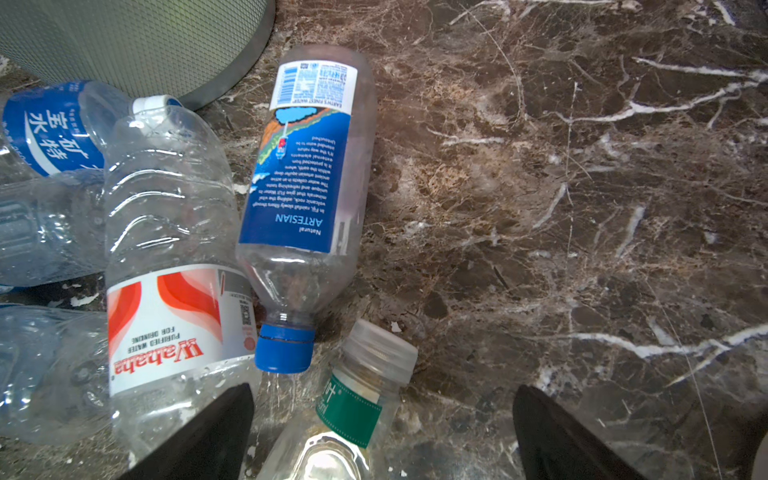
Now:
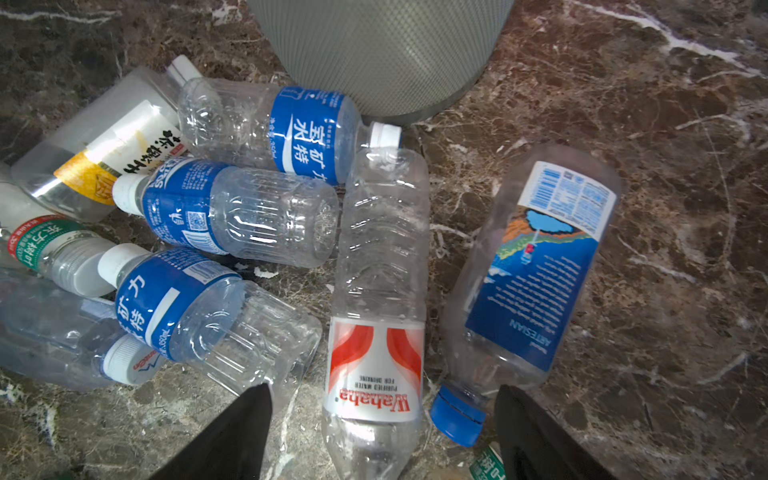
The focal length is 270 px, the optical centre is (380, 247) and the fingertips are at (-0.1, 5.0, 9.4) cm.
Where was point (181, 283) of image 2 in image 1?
out of view
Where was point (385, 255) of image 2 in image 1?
[146, 206]
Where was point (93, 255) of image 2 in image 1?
out of view
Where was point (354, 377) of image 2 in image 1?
[126, 343]
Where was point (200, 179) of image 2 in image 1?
out of view
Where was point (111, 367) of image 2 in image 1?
out of view
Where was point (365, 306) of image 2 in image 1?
[130, 264]
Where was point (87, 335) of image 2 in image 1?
out of view
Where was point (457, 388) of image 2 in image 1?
[273, 318]
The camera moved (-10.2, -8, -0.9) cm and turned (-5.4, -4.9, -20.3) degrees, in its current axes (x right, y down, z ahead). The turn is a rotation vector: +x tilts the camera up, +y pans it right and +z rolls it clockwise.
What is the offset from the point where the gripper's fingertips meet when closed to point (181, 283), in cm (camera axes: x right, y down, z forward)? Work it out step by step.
Same point in image 1: out of view, so can't triangulate
Estimated depth ≈ 17.0 cm
Right of the camera ≈ -12.6 cm
Down from the camera ≈ 2.1 cm
From the fingertips = (right, down, depth) − fingertips = (-12.6, 2.1, 17.0) − (-0.1, 5.0, 9.4) = (-12.5, -2.9, 7.6) cm
Between the fingers? no
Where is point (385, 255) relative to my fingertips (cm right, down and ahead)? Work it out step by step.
Same point in image 1: (146, 206)
Lens distortion: small
Without the rotation = (146, 206) rotated by (5.4, 4.9, 20.3) degrees = (208, 111)
Shift in x = 208 − 385 = -177 px
Pixels from centre = 208 − 380 = -172 px
Depth = (focal length × move right − pixels from centre × move ahead) ÷ shift = (270 × (-10.2) − (-172) × (-0.9)) ÷ (-177) = (-2754 − 154.8) ÷ (-177) = -2908.8 ÷ (-177) = 16.4 cm
Right of the camera = (x − centre x) × depth ÷ focal length = (385 − 380) × 16.4 ÷ 270 = 0.3 cm
Down from the camera = (y − centre y) × depth ÷ focal length = (255 − 247) × 16.4 ÷ 270 = 0.5 cm
From the fingertips = (right, down, depth) − fingertips = (0.3, 0.5, 16.4) − (-0.1, 5.0, 9.4) = (0.4, -4.5, 7.0) cm
Between the fingers? no
